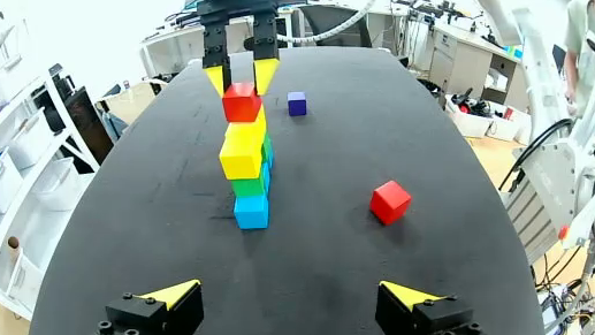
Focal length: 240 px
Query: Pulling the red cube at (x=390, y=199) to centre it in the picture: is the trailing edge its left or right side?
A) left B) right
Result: B)
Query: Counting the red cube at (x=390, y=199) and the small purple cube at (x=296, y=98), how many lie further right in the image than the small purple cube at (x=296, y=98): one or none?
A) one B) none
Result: A)
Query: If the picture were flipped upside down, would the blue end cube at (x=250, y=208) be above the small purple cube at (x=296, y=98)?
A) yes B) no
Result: A)
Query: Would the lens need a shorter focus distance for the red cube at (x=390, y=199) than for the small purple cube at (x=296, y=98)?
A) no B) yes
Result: B)
